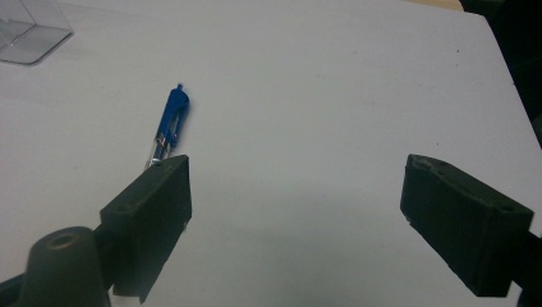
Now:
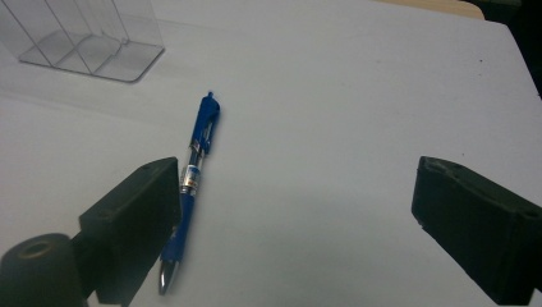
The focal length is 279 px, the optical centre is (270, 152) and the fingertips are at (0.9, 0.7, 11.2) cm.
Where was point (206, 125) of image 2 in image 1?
[173, 118]
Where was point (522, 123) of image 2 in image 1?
[497, 112]
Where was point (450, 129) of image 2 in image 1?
[427, 120]
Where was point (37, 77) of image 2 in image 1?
out of view
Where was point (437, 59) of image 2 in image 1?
[415, 50]
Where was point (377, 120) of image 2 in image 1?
[355, 112]
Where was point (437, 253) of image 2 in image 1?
[424, 248]
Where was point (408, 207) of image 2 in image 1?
[397, 204]
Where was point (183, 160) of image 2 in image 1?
[147, 154]
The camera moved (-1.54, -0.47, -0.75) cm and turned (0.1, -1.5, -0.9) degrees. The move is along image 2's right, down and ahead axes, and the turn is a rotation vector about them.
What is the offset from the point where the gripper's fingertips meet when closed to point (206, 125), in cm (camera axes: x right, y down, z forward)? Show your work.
In image 1: (173, 118)
Lens distortion: small
Without the rotation = (173, 118) rotated by (-0.1, 1.5, 0.9) degrees = (182, 117)
Shift in x = 182 - 206 = -24 px
Pixels from centre = 182 - 270 = -88 px
Depth = (focal length · move right - pixels from centre · move ahead) / shift = (279 · (-1.54) - (-88) · (-0.75)) / (-24) = (-429.66 - 66) / (-24) = -495.66 / (-24) = 20.7 cm
Right of the camera = (x - centre x) · depth / focal length = (206 - 270) · 20.7 / 279 = -4.7 cm
Down from the camera = (y - centre y) · depth / focal length = (125 - 152) · 20.7 / 279 = -2.0 cm
From the fingertips = (right, down, depth) - fingertips = (-4.7, -2.0, 20.7) - (0.9, 0.7, 11.2) = (-5.6, -2.7, 9.5) cm
Between the fingers? no
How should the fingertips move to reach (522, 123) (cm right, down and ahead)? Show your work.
In image 1: (497, 112)
Lens distortion: small
Without the rotation = (497, 112) rotated by (-0.1, 1.5, 0.9) degrees = (510, 115)
Shift in x = 510 - 522 = -12 px
Pixels from centre = 510 - 270 = 240 px
Depth = (focal length · move right - pixels from centre · move ahead) / shift = (279 · (-1.54) - 240 · (-0.75)) / (-12) = (-429.66 - (-180)) / (-12) = -249.66 / (-12) = 20.8 cm
Right of the camera ≈ 19.0 cm
Down from the camera ≈ -2.2 cm
From the fingertips = (right, down, depth) - fingertips = (19.0, -2.2, 20.8) - (0.9, 0.7, 11.2) = (18.1, -2.9, 9.6) cm
Between the fingers? no
